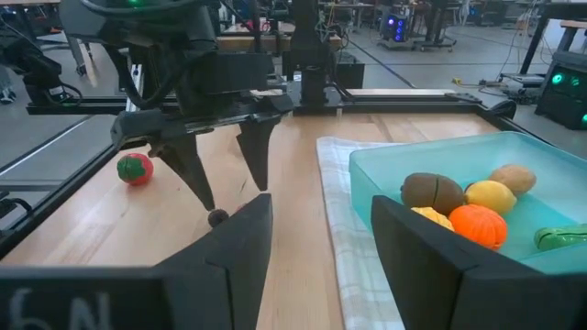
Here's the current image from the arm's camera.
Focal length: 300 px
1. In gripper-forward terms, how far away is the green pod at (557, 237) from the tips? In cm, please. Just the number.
13.6
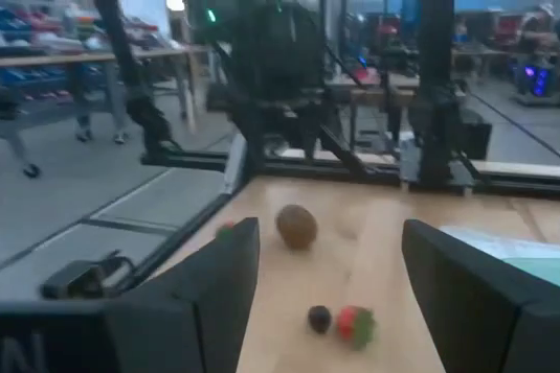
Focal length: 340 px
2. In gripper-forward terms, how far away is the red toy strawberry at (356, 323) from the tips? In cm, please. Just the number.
14.3
